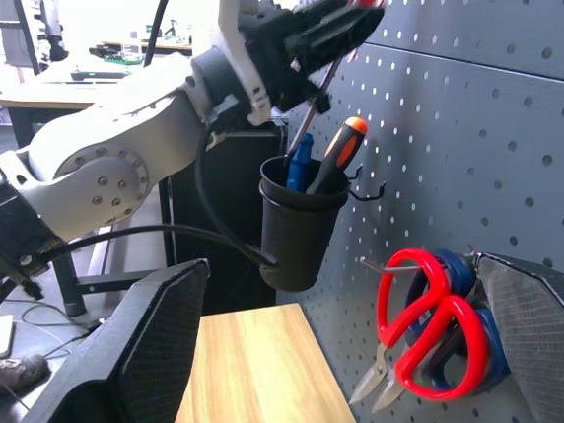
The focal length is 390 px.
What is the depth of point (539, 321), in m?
0.08
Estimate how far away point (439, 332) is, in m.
0.22
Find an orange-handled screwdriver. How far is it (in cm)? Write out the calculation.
Position in the image: (343, 148)
Edge pixels: (326, 151), (348, 165)
Size in the image = √((348 - 326)² + (165 - 151)²) = 26 px
True size ≈ 2.3 cm
Depth = focal length · true size / size in the image = 390 · 2.3 / 26 = 34.5 cm
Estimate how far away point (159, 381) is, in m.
0.07
